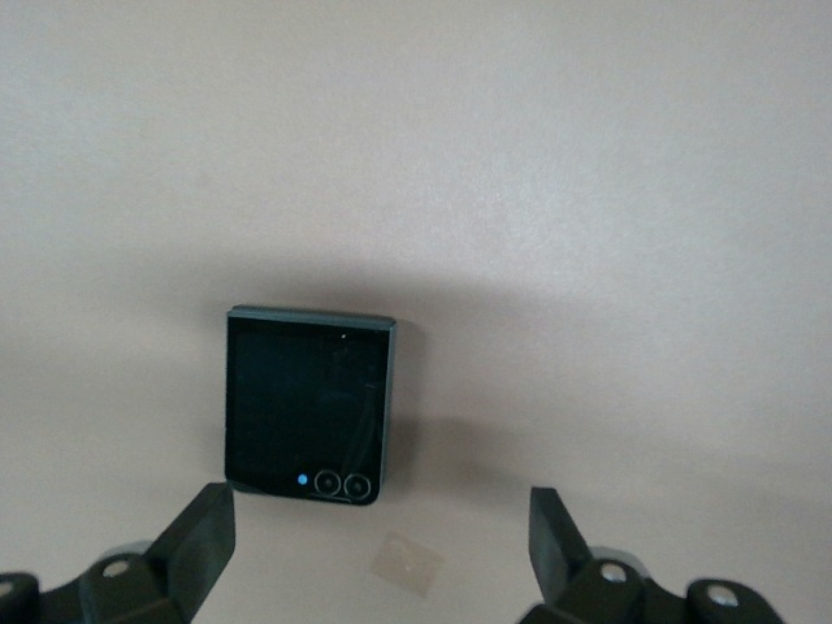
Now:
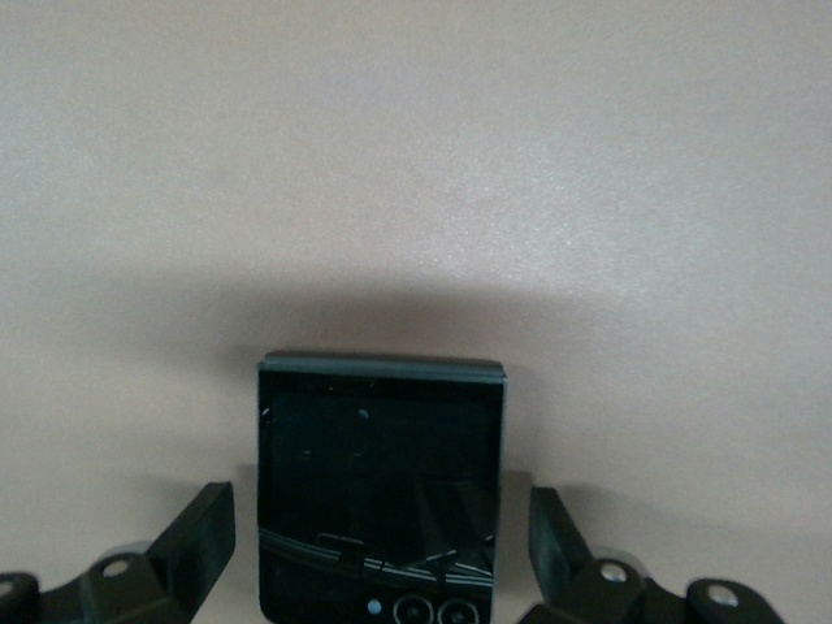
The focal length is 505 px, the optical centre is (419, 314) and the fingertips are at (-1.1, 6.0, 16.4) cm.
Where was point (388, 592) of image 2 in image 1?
[312, 469]
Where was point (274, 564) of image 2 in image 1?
[236, 449]
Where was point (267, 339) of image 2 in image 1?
[236, 297]
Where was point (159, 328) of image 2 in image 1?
[157, 287]
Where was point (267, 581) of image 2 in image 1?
[230, 460]
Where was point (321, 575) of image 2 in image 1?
[268, 457]
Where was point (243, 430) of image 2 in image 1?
[216, 359]
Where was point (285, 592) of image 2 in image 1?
[243, 466]
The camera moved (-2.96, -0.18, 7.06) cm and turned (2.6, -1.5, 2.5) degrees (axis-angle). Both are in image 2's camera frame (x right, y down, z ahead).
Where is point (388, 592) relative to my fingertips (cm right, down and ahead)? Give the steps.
In image 1: (312, 469)
Lens distortion: small
Corrected for the turn = (312, 469) rotated by (-2.6, 1.5, -2.5) degrees = (332, 498)
Disparity in y = 498 − 592 = -94 px
Pixels from centre = 498 − 314 = 184 px
Depth = (focal length × move down − pixels from centre × move ahead) ÷ disparity = (505 × (-0.18) − 184 × 7.06) ÷ (-94) = (-90.9 − 1299.04) ÷ (-94) = -1389.94 ÷ (-94) = 14.8 cm
Right of the camera = (x − centre x) × depth ÷ focal length = (388 − 419) × 14.8 ÷ 505 = -0.9 cm
Down from the camera = (y − centre y) × depth ÷ focal length = (592 − 314) × 14.8 ÷ 505 = 8.1 cm
From the fingertips = (right, down, depth) − fingertips = (-0.9, 8.1, 14.8) − (-1.1, 6.0, 16.4) = (0.2, 2.1, -1.6) cm
Is that point where the fingertips would close? no
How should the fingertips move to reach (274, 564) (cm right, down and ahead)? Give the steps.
In image 1: (236, 449)
Lens distortion: small
Corrected for the turn = (236, 449) rotated by (-2.6, 1.5, -2.5) degrees = (255, 480)
Disparity in y = 480 − 564 = -84 px
Pixels from centre = 480 − 314 = 166 px
Depth = (focal length × move down − pixels from centre × move ahead) ÷ disparity = (505 × (-0.18) − 166 × 7.06) ÷ (-84) = (-90.9 − 1171.96) ÷ (-84) = -1262.86 ÷ (-84) = 15.0 cm
Right of the camera = (x − centre x) × depth ÷ focal length = (274 − 419) × 15.0 ÷ 505 = -4.3 cm
Down from the camera = (y − centre y) × depth ÷ focal length = (564 − 314) × 15.0 ÷ 505 = 7.4 cm
From the fingertips = (right, down, depth) − fingertips = (-4.3, 7.4, 15.0) − (-1.1, 6.0, 16.4) = (-3.2, 1.4, -1.4) cm
Is that point where the fingertips would close? maybe
